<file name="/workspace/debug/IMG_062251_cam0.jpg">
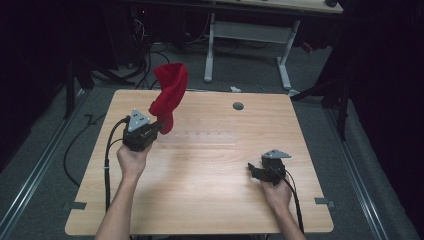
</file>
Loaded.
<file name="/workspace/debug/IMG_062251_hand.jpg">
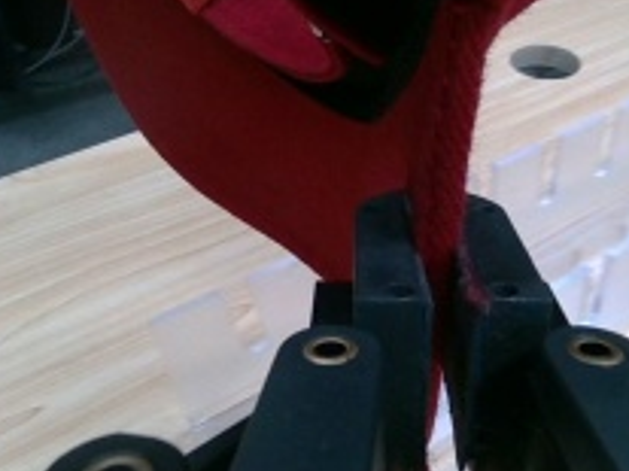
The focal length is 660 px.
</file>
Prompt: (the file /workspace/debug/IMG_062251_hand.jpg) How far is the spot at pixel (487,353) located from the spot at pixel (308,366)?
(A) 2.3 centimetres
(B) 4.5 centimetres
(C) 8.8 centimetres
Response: A

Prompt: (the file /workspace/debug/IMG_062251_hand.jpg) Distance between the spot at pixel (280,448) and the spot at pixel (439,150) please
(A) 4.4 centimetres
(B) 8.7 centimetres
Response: A

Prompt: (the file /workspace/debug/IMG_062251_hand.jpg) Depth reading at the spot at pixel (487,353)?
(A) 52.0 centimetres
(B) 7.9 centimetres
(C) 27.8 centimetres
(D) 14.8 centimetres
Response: B

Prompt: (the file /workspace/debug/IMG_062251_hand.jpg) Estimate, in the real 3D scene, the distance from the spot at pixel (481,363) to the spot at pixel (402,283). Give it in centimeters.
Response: 1.4 centimetres

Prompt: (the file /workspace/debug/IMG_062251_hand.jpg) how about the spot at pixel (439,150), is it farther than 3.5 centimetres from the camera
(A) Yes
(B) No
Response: A

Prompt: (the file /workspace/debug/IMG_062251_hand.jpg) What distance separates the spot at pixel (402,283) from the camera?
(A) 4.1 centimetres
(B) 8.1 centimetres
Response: B

